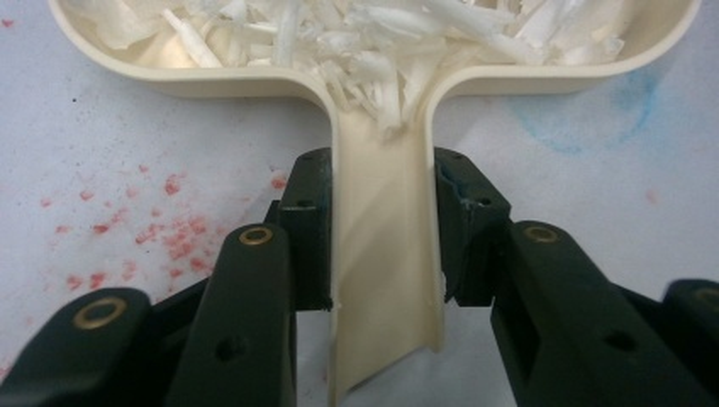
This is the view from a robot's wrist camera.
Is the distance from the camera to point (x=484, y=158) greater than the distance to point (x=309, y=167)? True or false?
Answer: true
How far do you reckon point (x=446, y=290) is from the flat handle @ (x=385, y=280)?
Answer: Close to 1.6 cm.
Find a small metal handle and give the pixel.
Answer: I can't answer that: there isn't a small metal handle in the photo.
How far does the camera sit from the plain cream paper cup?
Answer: No plain cream paper cup in view, so I can't say.
